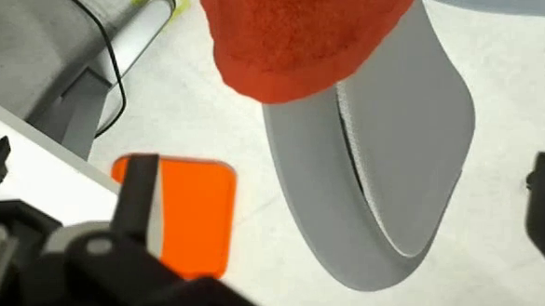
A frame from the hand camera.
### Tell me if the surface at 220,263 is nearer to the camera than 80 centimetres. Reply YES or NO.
NO

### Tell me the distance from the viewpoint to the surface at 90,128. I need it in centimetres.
124.3

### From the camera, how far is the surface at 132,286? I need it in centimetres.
9.9

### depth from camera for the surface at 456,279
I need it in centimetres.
196.0

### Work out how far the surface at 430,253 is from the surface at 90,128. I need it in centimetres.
104.7

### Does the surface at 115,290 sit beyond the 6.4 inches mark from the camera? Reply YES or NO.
NO

